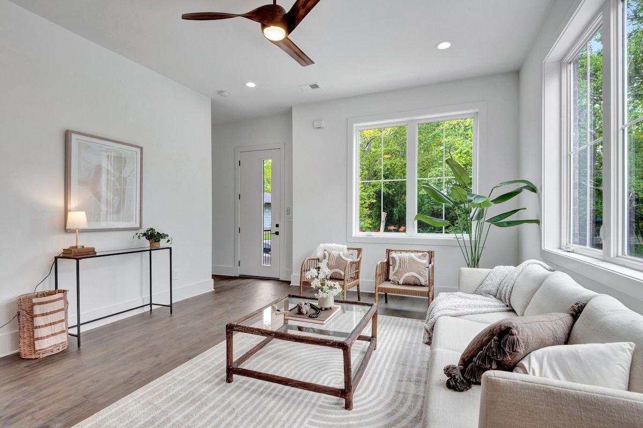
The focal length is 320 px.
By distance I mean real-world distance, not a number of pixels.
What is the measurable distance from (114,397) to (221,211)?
431 cm

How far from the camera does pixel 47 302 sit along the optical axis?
2527 mm

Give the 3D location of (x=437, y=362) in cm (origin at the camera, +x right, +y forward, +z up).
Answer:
(58, 159, -74)

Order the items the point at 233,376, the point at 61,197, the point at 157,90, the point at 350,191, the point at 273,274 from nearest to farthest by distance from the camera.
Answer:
the point at 233,376 → the point at 61,197 → the point at 157,90 → the point at 350,191 → the point at 273,274

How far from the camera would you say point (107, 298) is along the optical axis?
3.37 m

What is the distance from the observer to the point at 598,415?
0.84 m

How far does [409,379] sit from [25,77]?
389cm

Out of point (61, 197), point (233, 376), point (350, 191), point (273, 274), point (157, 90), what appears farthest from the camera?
point (273, 274)

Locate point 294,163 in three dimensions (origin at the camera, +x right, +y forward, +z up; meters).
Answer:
(-0.43, 5.14, 0.80)

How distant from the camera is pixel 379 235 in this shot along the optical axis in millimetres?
4699

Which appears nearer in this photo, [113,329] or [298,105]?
[113,329]

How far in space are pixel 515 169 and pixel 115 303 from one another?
4.89m

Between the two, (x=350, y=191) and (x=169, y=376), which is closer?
(x=169, y=376)

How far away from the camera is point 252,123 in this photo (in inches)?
230

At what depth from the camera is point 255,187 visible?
19.0 feet

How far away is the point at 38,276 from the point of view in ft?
9.16

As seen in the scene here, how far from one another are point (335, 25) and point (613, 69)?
2119mm

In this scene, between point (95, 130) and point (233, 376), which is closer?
point (233, 376)

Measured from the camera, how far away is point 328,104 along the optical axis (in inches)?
195

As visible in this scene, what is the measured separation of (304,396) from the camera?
198 cm

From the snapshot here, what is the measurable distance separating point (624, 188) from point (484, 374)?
1.70m

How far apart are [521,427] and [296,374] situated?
164 centimetres

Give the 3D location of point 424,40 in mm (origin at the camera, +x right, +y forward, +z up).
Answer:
(1032, 3221, 1749)
